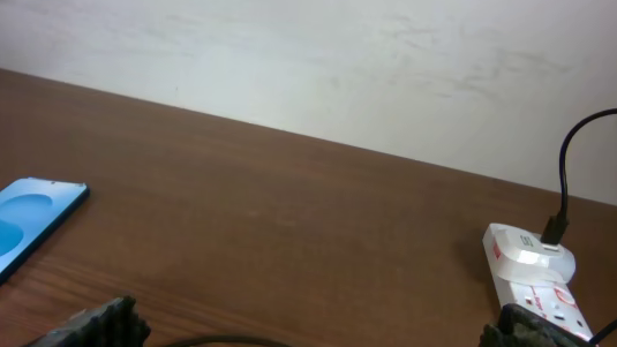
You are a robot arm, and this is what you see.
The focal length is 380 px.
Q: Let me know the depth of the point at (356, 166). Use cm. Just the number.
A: 57
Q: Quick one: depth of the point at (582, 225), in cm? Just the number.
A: 51
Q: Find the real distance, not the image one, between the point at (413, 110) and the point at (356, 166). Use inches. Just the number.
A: 5
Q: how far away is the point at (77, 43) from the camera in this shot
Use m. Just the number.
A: 0.65
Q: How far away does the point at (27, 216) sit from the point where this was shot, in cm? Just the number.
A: 35
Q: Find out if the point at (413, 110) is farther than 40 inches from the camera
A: Nope
